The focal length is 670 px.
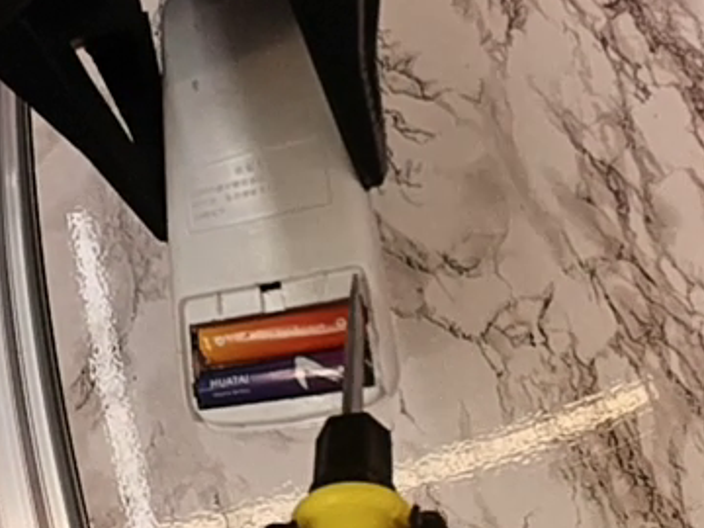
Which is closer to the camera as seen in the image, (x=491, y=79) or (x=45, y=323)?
(x=45, y=323)

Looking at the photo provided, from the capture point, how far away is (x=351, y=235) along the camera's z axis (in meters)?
0.160

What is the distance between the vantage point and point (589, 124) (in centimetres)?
36.6

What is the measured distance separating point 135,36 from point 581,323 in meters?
0.252

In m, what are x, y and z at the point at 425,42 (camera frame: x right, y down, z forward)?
(0.044, -0.131, 0.383)

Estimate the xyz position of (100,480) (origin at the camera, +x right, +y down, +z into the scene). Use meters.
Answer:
(-0.121, 0.107, 0.302)

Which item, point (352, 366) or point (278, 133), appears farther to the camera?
point (278, 133)

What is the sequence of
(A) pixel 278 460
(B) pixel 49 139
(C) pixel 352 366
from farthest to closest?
(B) pixel 49 139 → (A) pixel 278 460 → (C) pixel 352 366

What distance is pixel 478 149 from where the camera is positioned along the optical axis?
14.19 inches

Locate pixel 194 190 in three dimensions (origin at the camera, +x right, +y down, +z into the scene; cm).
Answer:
(-4.0, -1.9, 16.9)

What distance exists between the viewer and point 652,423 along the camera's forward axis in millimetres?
313

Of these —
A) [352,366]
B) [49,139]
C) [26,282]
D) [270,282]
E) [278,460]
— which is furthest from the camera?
[49,139]

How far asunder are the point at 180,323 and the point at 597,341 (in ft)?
0.763

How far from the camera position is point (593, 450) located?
30.9 cm

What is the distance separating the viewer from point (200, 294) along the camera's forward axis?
0.165 meters

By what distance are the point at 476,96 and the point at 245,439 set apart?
223 millimetres

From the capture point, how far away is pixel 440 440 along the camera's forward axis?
31.1cm

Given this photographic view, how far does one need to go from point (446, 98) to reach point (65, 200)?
22.1 centimetres

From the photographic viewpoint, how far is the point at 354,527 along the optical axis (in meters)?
0.091

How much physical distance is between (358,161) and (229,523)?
20.9cm

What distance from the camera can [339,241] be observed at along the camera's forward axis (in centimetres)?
16.0

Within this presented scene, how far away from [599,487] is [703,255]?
0.140 meters

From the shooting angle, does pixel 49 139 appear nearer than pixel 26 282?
No
